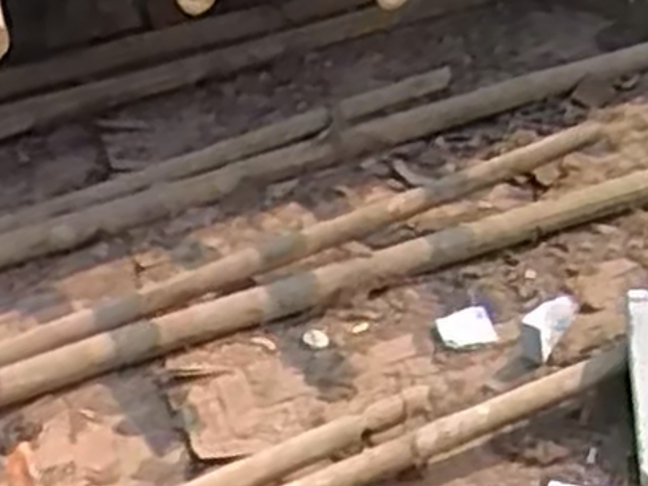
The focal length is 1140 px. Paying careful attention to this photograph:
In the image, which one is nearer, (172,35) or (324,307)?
(324,307)

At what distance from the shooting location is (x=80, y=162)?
2.284 meters

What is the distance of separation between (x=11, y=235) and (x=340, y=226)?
0.614m

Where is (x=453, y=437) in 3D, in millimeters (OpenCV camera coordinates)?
(166, 249, 1452)

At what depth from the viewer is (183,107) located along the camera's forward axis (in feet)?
7.565

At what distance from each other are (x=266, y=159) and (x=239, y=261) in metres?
0.316

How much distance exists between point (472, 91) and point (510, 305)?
0.583 metres

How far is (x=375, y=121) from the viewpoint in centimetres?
208.0

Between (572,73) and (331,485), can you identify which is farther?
(572,73)

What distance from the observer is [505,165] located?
185.6 cm

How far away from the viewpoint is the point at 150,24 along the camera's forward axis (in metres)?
2.711

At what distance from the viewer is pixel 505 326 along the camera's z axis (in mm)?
1647

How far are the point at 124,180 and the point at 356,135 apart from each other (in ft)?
1.404

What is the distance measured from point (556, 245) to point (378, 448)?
0.515 metres

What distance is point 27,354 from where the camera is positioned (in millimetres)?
1746

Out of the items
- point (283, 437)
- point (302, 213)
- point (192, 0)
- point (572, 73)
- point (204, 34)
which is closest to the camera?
point (192, 0)

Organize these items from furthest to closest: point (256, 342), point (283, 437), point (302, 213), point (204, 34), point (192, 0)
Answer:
point (204, 34)
point (302, 213)
point (256, 342)
point (283, 437)
point (192, 0)

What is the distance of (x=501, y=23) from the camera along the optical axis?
264.0 cm

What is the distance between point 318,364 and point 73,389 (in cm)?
34.6

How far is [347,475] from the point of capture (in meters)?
1.422

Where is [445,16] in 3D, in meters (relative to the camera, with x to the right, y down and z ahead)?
(0.284, -0.530, 2.660)

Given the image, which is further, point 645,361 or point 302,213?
point 302,213

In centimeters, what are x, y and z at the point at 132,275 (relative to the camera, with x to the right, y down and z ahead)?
(-31.0, 5.3, 188.9)
